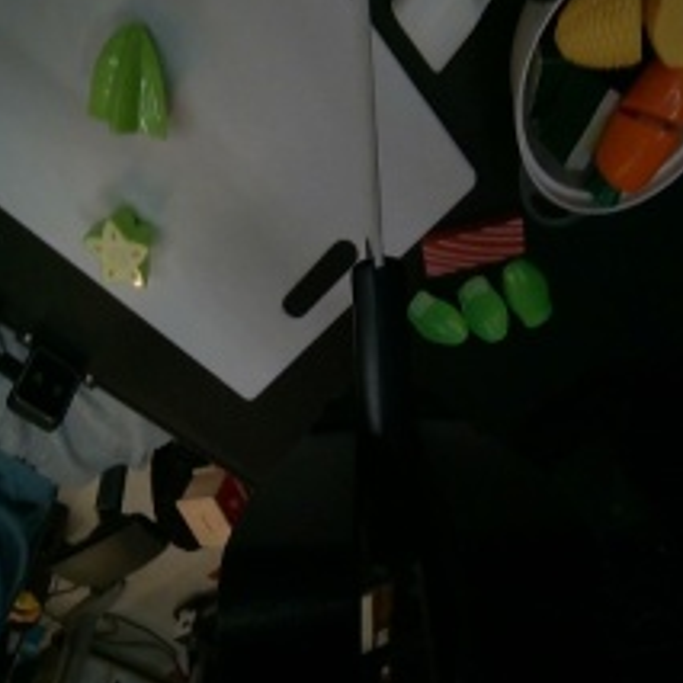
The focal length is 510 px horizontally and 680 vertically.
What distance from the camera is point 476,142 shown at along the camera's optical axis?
342 millimetres

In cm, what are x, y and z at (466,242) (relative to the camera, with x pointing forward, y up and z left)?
(37.7, 5.6, -9.4)

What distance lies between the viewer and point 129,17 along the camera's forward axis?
0.304m

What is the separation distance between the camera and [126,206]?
1.242ft

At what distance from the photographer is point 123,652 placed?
2742 millimetres

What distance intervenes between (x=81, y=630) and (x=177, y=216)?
271.4cm

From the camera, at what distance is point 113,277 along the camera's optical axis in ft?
1.219

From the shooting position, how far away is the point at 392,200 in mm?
369

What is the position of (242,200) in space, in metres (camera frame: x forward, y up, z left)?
(0.373, 0.078, 0.073)

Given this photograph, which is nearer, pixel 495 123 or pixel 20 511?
pixel 495 123

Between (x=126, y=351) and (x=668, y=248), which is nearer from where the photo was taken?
(x=668, y=248)

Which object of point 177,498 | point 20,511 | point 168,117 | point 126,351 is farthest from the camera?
point 177,498

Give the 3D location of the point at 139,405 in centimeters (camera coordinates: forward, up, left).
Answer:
(52.2, -5.0, 20.8)

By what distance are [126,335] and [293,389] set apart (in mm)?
157

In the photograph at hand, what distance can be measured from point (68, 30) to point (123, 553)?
2.285 feet

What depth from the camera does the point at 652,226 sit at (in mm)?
370

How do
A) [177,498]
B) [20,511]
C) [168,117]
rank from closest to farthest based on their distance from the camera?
[168,117] < [20,511] < [177,498]

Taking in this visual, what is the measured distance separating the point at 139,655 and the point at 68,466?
2434mm

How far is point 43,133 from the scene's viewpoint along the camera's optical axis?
13.69 inches

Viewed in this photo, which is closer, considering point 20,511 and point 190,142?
point 190,142

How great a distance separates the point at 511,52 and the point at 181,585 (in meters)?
2.338

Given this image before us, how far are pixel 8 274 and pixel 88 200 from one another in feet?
0.353

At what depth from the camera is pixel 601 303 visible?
41.3 centimetres
